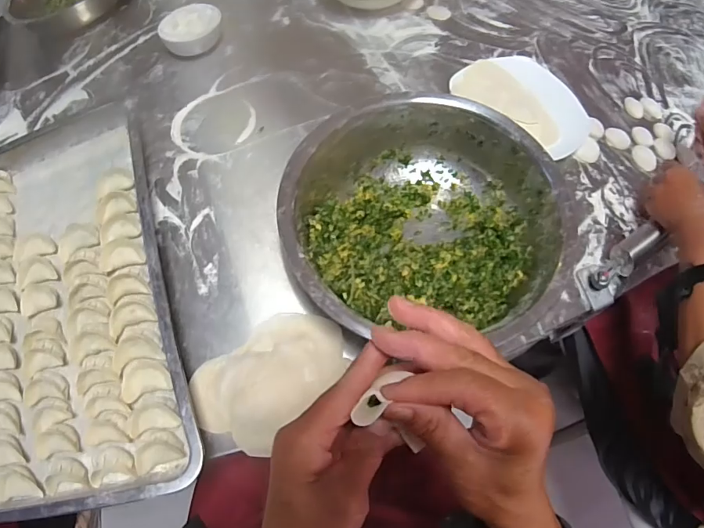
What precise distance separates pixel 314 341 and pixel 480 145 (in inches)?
11.09

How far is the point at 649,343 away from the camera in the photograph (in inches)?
21.11

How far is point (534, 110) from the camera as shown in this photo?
0.59 meters

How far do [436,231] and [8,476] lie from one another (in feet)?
1.75

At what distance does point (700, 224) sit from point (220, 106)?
606mm

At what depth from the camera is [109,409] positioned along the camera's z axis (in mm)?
416

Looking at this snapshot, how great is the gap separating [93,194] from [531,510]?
1.868 ft

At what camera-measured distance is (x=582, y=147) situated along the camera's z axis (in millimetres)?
574

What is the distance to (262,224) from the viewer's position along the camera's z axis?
52.9 cm

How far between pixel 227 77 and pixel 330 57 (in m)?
0.15

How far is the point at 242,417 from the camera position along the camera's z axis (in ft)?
1.39

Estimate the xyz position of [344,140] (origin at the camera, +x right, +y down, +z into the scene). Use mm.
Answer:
(-7, -132, 504)

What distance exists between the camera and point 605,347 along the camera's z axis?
0.56m

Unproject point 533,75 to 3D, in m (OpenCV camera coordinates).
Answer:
(0.260, -0.262, 0.608)

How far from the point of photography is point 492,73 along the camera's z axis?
61.2cm

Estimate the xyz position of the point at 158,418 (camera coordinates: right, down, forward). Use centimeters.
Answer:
(-18.0, 14.8, 41.2)

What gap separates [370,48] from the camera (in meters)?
0.67
